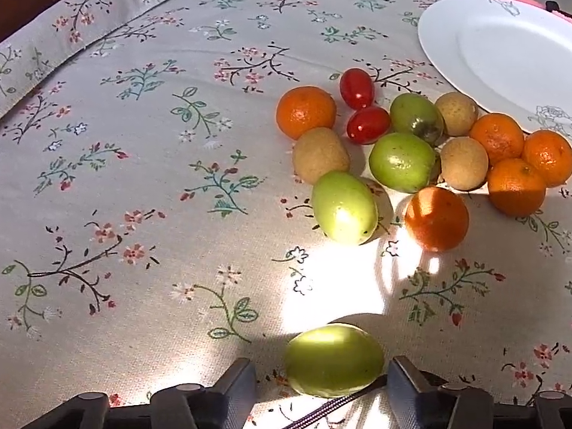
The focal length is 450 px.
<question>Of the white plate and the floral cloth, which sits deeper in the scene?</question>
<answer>white plate</answer>
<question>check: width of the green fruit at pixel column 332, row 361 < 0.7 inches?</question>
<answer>No</answer>
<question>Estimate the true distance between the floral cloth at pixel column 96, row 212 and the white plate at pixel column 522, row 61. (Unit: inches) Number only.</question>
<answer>12.8</answer>
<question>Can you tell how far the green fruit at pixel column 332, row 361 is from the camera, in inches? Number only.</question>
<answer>5.9</answer>
